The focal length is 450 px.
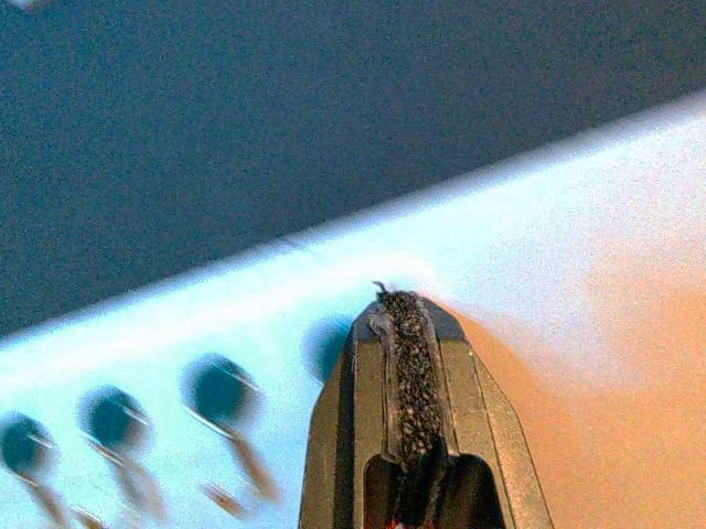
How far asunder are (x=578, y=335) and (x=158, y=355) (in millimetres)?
119

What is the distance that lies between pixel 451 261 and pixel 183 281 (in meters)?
0.084

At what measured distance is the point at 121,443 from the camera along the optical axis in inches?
5.61

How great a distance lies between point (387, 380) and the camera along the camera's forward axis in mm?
77

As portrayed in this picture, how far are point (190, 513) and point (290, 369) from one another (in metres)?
0.056

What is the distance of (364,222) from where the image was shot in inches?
4.96

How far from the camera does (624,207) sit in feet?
0.340

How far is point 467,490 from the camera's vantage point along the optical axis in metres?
0.068

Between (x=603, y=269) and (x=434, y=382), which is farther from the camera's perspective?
(x=603, y=269)

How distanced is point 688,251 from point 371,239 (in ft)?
0.241

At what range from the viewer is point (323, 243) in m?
0.128

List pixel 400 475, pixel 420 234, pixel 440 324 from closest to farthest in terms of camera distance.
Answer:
pixel 400 475 → pixel 440 324 → pixel 420 234

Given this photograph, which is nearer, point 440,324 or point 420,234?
point 440,324

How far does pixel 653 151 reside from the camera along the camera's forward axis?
0.104 m

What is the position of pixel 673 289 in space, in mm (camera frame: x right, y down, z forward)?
(71, 6, 100)

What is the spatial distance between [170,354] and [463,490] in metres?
0.101

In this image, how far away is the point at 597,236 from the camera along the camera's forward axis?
0.342 feet

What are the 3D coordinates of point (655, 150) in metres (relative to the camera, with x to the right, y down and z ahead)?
(0.070, -0.026, 0.104)

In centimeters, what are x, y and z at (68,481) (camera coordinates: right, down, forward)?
(-9.5, 7.3, 15.0)

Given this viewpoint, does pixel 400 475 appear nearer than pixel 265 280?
Yes

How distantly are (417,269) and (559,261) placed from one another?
3.4 centimetres

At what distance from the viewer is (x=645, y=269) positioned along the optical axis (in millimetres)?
101

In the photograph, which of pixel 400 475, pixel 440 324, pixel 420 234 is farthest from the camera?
pixel 420 234
